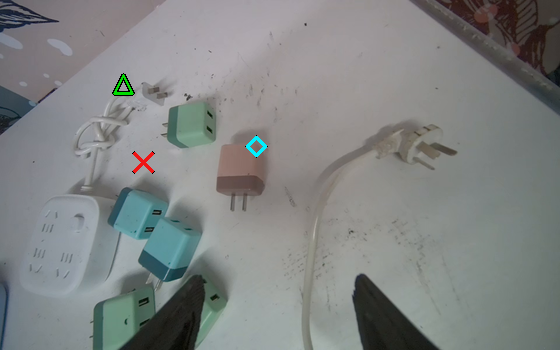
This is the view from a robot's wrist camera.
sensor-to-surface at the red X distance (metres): 0.25
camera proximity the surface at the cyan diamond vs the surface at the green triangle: surface at the cyan diamond
